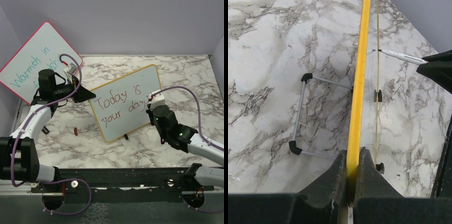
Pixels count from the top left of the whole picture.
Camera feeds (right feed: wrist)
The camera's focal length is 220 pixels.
Input: What is the fingertip distance to the marker at x=400, y=57 (cm)? Leave out the unit.
Output: 25.9
